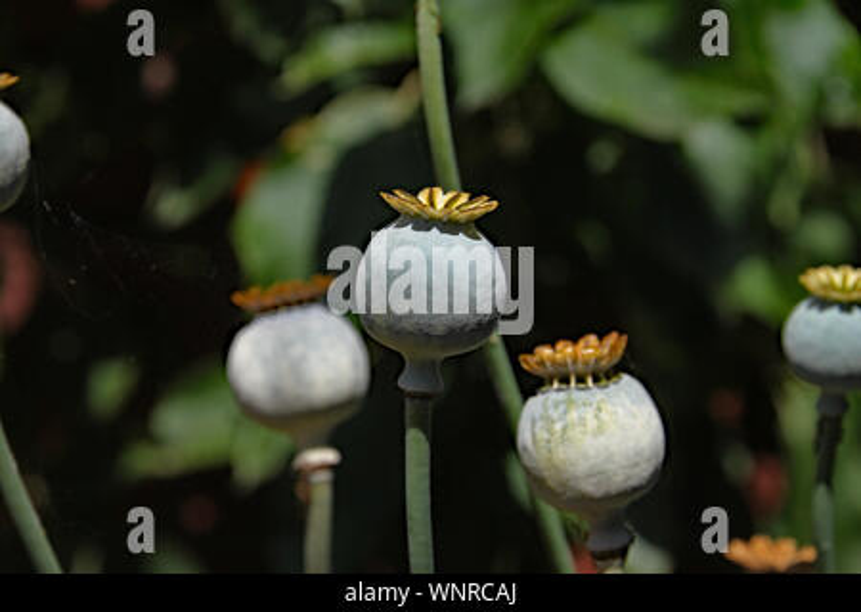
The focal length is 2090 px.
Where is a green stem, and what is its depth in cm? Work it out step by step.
Position in the image: (827, 475)
Edges: (823, 570), (829, 393)
Span in the image = √((829 − 823)² + (570 − 393)²) = 177 px
Actual span ≈ 4.9 cm
Depth = focal length × actual span ÷ span in the image = 2090 × 4.9 ÷ 177 = 57.9 cm
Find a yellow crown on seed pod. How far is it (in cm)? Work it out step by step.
Position in the image: (441, 205)
Edges: (379, 196), (494, 209)
Span in the image = √((494 − 379)² + (209 − 196)²) = 116 px
Actual span ≈ 2.8 cm
Depth = focal length × actual span ÷ span in the image = 2090 × 2.8 ÷ 116 = 50.4 cm
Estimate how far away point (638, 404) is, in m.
0.519
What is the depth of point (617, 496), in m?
0.515
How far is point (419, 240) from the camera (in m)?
0.495
